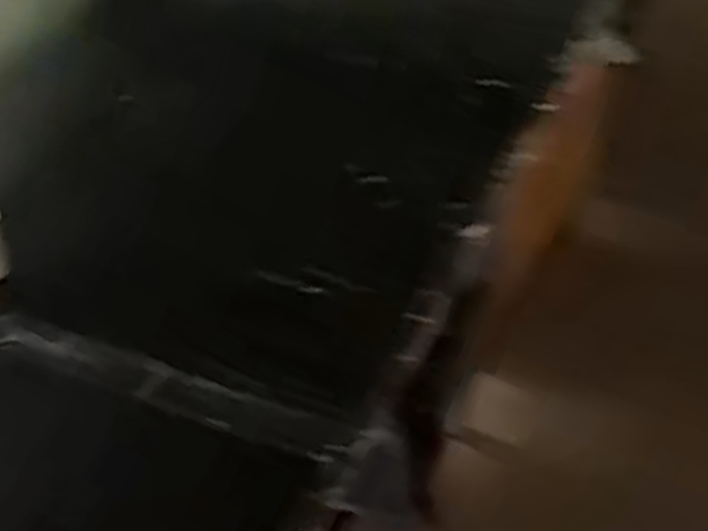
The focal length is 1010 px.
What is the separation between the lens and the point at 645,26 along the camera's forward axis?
8.436 ft

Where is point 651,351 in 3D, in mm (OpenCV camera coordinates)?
(731, 230, 2686)

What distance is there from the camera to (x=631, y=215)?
264.7 cm

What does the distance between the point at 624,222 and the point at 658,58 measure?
0.38m

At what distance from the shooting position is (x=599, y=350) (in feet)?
8.78

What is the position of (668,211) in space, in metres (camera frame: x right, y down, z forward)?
(0.744, -0.116, 2.659)

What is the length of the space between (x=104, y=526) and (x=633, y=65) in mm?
1983

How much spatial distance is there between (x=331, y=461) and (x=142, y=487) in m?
0.25

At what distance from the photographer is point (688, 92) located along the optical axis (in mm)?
2554

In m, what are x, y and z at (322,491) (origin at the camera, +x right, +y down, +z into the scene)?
(-0.025, 0.173, 0.761)

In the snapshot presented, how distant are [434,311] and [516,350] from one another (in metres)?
1.76

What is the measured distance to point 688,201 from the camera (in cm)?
265.5

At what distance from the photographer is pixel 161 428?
94.2cm

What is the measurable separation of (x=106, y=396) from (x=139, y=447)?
0.06m

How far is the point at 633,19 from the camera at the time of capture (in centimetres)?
256.7

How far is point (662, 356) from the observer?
8.792ft

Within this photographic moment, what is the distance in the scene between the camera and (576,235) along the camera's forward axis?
8.699ft
